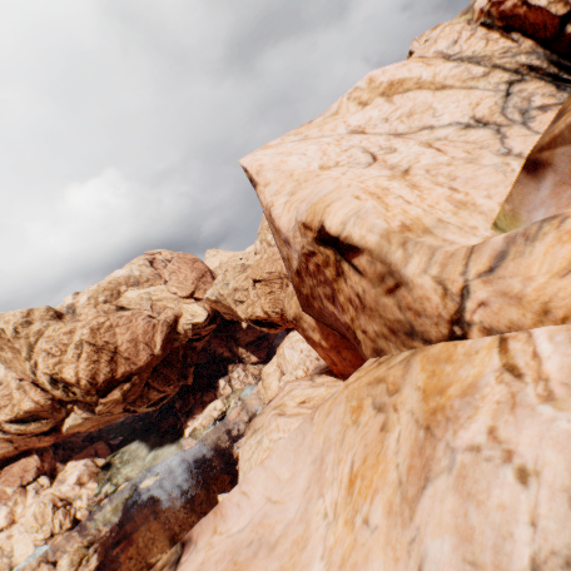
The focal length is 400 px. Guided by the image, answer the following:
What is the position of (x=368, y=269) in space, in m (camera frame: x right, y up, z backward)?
(1.90, 0.39, -8.93)

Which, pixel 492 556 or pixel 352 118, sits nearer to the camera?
pixel 492 556

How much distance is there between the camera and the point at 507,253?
6.68 metres

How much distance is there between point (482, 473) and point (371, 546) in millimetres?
1941

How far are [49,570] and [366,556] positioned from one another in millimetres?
89916

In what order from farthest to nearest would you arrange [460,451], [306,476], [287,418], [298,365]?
[298,365] → [287,418] → [306,476] → [460,451]

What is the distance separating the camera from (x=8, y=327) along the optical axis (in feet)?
256

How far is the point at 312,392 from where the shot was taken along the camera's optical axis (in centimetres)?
2603

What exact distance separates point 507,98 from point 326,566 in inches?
663

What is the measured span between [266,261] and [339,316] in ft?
203

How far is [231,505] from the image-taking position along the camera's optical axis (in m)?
9.25

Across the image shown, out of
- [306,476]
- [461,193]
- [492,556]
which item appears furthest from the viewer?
[461,193]

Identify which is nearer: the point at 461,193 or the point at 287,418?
the point at 461,193

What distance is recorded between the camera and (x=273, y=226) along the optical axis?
12.6 m

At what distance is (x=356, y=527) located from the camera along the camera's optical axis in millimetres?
6186

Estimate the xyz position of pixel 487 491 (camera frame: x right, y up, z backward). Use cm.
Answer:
(238, -239, -477)

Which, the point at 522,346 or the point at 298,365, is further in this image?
the point at 298,365

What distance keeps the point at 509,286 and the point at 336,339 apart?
1605 centimetres

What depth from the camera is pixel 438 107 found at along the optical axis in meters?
15.5

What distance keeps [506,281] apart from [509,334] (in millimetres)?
886

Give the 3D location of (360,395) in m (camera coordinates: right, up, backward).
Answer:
(1.56, -2.22, -8.38)

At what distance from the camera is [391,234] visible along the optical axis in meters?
8.31

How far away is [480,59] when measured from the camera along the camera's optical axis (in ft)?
53.7
